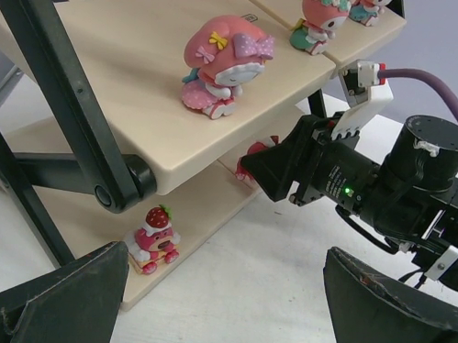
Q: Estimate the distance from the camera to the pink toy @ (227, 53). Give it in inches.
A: 8
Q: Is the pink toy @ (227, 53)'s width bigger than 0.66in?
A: Yes
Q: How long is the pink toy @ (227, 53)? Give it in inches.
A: 2
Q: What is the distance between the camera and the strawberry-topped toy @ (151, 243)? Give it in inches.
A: 14
